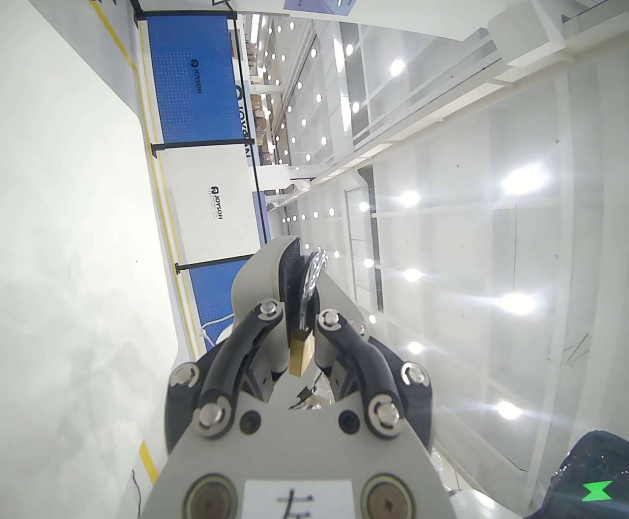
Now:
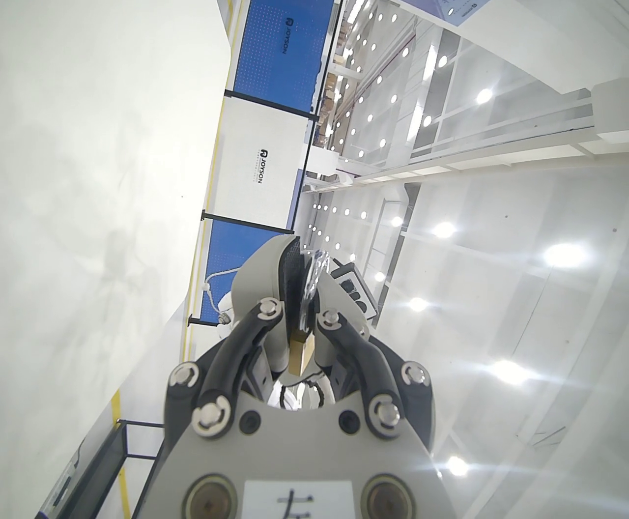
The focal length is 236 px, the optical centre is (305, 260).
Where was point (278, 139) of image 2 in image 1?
[224, 172]
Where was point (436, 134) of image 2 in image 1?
[368, 116]
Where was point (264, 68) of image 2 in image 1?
[187, 112]
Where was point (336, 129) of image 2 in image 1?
[277, 143]
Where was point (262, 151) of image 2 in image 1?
[212, 188]
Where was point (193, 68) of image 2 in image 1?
[105, 147]
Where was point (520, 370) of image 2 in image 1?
[526, 298]
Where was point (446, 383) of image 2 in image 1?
[465, 336]
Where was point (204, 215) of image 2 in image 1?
[179, 268]
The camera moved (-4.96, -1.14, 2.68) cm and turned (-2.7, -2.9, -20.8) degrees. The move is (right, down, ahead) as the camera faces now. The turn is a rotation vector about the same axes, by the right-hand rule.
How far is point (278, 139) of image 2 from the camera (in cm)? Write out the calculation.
In image 1: (224, 172)
Lens distortion: small
Without the rotation = (224, 172) rotated by (2.7, 2.9, 20.8) degrees = (274, 139)
Parallax in x = 274 - 278 = -4 px, too small to triangulate
Estimated depth ≈ 289.6 cm
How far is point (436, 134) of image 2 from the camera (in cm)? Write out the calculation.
In image 1: (368, 116)
Lens distortion: small
Without the rotation = (368, 116) rotated by (2.7, 2.9, 20.8) degrees = (434, 133)
Parallax in x = 434 - 436 = -2 px, too small to triangulate
Estimated depth ≈ 509.9 cm
